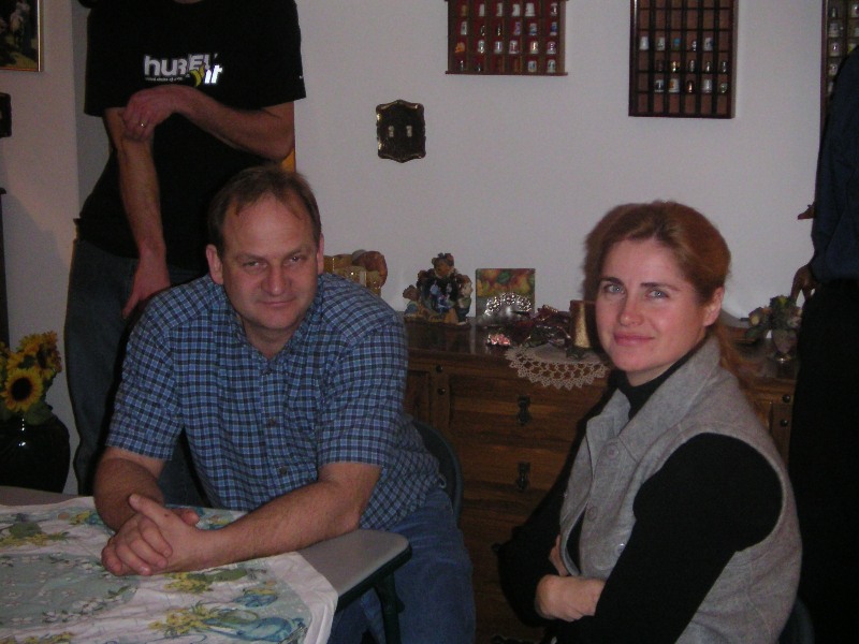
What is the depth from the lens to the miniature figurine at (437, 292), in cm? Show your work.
Edge pixels: (441, 252), (441, 322)
True size parallel to the image plane ≈ 16.5 cm
Apparent size = 322 - 252 = 70 px
Focal length ≈ 1590 px
Distance from the camera = focal length · true size / apparent size = 1590 · 16.5 / 70 = 374.8 cm
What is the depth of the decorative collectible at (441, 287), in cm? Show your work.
Edge pixels: (442, 252), (442, 322)
True size parallel to the image plane ≈ 16.5 cm
Apparent size = 322 - 252 = 70 px
Distance from the camera = focal length · true size / apparent size = 1590 · 16.5 / 70 = 374.8 cm
